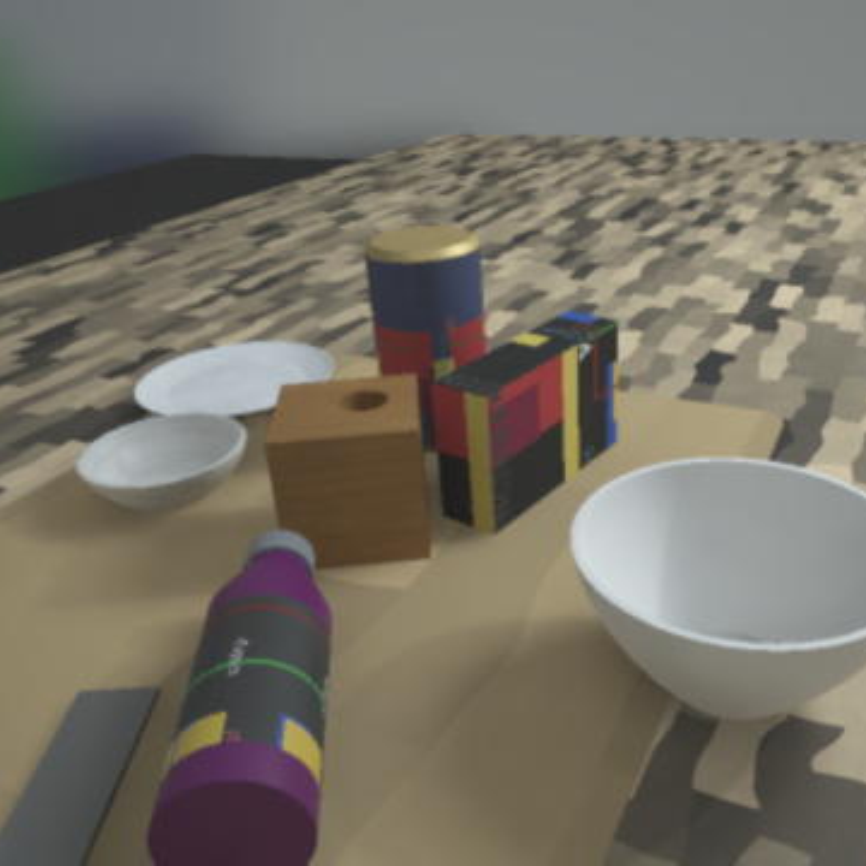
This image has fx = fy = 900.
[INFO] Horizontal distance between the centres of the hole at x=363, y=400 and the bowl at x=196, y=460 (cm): 13.2
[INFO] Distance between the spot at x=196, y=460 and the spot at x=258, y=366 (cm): 15.3
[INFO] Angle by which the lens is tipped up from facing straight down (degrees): 64
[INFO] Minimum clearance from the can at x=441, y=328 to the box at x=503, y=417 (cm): 3.6
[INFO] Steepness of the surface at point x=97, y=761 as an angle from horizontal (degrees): 0
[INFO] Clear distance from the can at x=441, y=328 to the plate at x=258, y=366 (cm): 6.8
